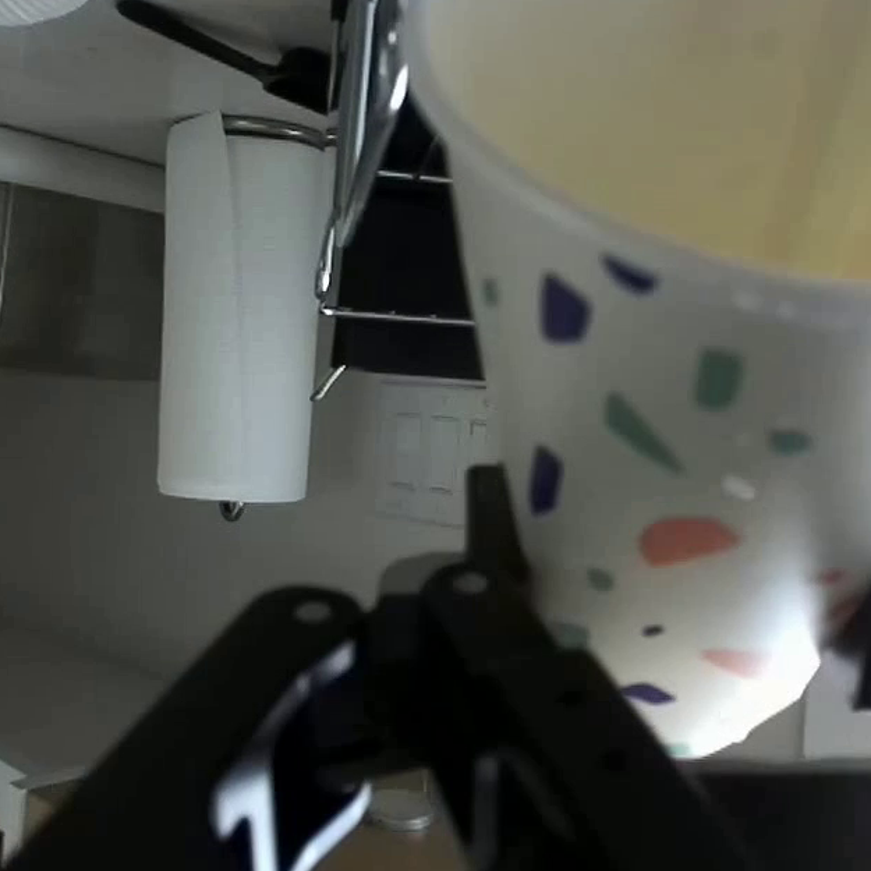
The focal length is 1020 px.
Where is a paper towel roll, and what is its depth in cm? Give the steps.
Position in the image: (245, 180)
Edges: (231, 499), (250, 137)
Size in pixels = √((250 − 231)² + (499 − 137)²) = 362 px
True size ≈ 27.3 cm
Depth = focal length × true size / size in pixels = 1020 × 27.3 / 362 = 76.9 cm
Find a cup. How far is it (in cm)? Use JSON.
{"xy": [691, 315], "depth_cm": 8.6}
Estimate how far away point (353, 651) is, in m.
0.116
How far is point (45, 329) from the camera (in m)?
0.929
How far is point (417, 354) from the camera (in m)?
0.553
